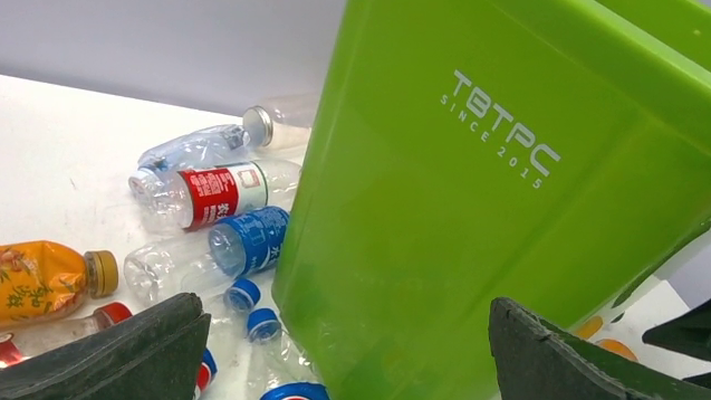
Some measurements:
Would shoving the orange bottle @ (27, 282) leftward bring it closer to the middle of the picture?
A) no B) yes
A) no
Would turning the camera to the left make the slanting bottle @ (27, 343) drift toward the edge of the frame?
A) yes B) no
B) no
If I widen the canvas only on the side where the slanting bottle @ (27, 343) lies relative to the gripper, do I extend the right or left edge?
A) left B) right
A) left
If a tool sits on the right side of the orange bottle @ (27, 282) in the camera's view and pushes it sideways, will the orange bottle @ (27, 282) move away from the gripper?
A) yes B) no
A) yes
